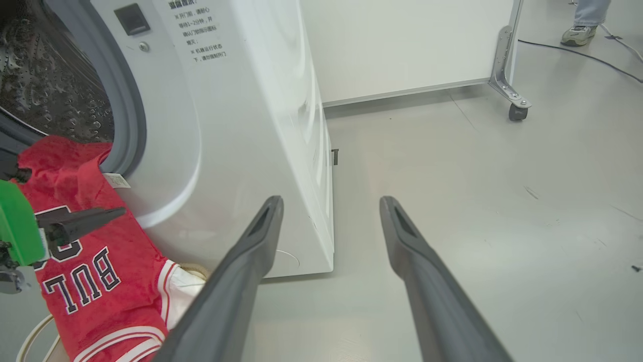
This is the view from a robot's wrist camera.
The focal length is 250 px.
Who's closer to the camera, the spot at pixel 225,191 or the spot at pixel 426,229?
the spot at pixel 225,191

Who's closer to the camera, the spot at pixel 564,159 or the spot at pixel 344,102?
the spot at pixel 564,159

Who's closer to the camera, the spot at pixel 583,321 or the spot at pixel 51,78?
the spot at pixel 583,321

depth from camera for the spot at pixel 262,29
approximately 23.2 centimetres

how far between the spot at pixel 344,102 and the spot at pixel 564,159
approximately 60.5 centimetres

